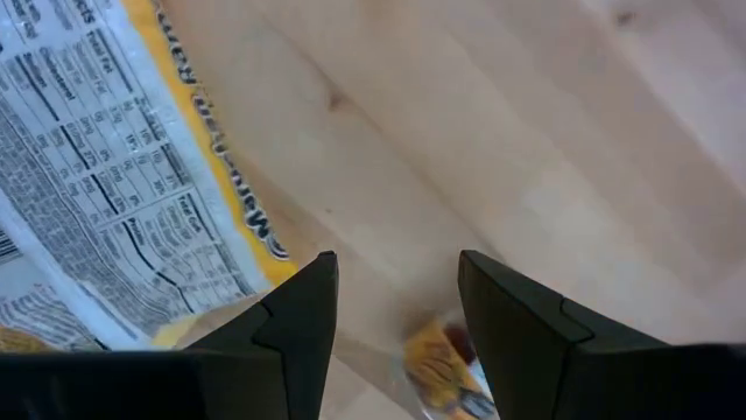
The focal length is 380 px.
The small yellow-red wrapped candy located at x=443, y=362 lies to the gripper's right.
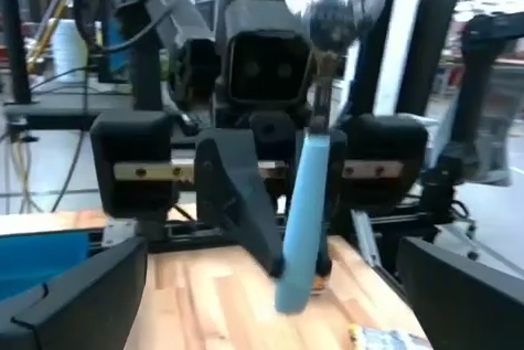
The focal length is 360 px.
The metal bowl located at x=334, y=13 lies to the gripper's right.
